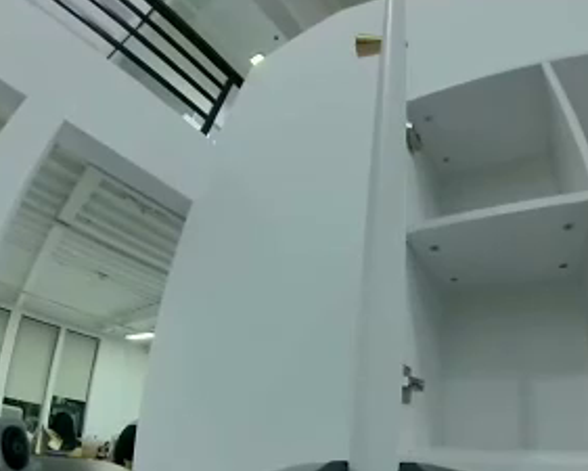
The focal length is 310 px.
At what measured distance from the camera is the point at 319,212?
3.347 ft

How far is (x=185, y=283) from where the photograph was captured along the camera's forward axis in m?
1.451

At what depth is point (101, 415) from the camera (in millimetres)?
5342

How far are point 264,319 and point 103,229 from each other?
2.317 meters

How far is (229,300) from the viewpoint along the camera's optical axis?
1.135 metres

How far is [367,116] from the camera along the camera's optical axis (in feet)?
3.701

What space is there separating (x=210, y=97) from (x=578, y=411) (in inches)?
106.89

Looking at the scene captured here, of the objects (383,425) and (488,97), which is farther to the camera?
(488,97)

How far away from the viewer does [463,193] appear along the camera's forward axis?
2.230 ft

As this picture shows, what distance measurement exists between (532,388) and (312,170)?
977mm

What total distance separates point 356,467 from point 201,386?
1.090 metres

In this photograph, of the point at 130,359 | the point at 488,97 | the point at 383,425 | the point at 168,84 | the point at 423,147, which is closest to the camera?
the point at 383,425

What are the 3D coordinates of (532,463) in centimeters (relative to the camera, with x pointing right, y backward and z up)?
(21.8, -18.9, -21.0)

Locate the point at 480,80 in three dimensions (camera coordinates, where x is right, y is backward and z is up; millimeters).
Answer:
(327, -523, 311)

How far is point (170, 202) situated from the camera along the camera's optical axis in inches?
74.38

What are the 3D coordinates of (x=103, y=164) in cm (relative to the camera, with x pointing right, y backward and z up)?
(-100.6, -167.6, 39.9)

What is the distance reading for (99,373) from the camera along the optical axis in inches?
223.01

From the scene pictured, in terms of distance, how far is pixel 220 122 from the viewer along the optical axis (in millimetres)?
2452

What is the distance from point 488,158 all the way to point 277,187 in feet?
2.629

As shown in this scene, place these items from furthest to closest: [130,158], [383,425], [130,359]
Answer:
[130,359], [130,158], [383,425]

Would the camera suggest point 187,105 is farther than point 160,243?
No

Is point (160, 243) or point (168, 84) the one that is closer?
point (168, 84)

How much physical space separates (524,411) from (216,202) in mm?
1538
